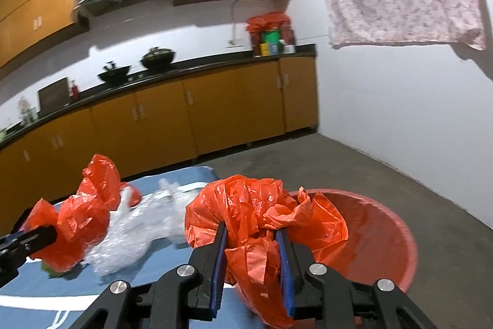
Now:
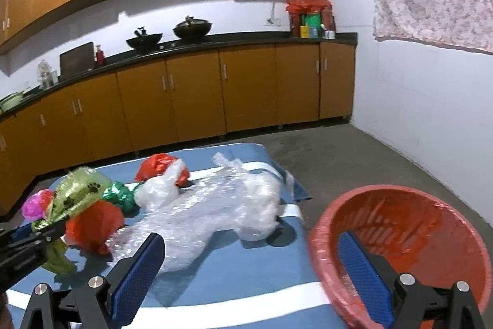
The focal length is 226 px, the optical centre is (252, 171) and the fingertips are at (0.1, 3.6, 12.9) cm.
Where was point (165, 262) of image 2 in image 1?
[118, 260]
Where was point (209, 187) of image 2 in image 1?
[147, 205]
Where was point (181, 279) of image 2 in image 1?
[131, 272]
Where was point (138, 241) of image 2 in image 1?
[101, 248]
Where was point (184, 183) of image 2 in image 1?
[136, 203]
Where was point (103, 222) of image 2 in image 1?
[79, 237]
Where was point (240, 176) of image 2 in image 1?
[174, 196]
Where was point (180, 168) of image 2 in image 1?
[129, 192]
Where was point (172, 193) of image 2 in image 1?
[125, 211]
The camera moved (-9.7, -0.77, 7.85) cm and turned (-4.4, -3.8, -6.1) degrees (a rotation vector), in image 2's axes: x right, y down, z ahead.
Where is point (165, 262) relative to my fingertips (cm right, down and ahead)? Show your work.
Match in image 1: (118, 260)
Lens distortion: too large to triangulate
Depth by eye ≈ 21.0 cm
Right of the camera ≈ -9.1 cm
Down from the camera ≈ 9.6 cm
From the fingertips = (right, down, depth) - fingertips = (-9.1, 9.6, 21.0) - (0.1, 3.6, 12.9) = (-9.2, 6.0, 8.1) cm
Between the fingers? no
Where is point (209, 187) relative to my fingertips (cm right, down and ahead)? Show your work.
Match in image 1: (147, 205)
Lens distortion: too large to triangulate
Depth by eye ≈ 26.2 cm
Right of the camera = (x - centre x) × depth / focal length = (209 - 252) × 26.2 / 226 = -5.0 cm
Down from the camera = (y - centre y) × depth / focal length = (187 - 171) × 26.2 / 226 = 1.9 cm
From the fingertips = (right, down, depth) - fingertips = (-5.0, 1.9, 26.2) - (0.1, 3.6, 12.9) = (-5.1, -1.7, 13.3) cm
Between the fingers? no
